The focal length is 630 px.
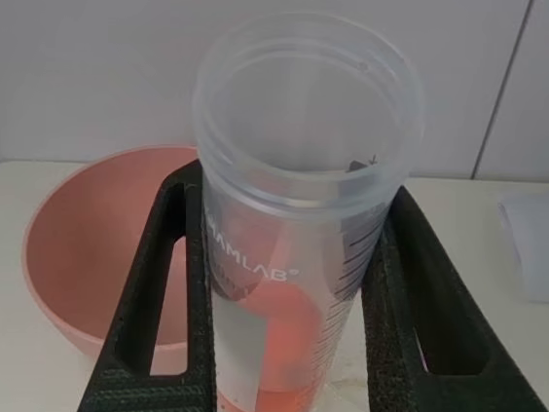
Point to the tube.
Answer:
(305, 148)

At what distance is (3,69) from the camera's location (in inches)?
16.78

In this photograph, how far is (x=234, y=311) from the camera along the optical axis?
0.391 ft

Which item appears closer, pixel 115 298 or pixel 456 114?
pixel 115 298

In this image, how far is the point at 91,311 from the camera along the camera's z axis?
1.236 feet

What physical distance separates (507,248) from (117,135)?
293mm

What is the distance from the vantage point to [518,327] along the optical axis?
0.400 m

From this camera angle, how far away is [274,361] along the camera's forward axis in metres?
0.129

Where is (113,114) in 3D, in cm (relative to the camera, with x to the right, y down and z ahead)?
(-12.0, -6.8, 45.7)

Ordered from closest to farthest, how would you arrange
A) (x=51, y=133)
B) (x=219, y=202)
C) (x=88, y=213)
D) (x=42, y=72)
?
1. (x=219, y=202)
2. (x=88, y=213)
3. (x=42, y=72)
4. (x=51, y=133)

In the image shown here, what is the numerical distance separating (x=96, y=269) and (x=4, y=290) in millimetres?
72

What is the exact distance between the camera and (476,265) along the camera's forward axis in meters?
0.433

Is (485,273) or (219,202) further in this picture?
(485,273)

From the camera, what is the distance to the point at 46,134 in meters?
0.472

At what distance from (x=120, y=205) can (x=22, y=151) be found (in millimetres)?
136

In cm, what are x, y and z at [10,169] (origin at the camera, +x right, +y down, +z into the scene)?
(-21.2, -2.9, 48.9)

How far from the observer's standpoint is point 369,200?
95 millimetres
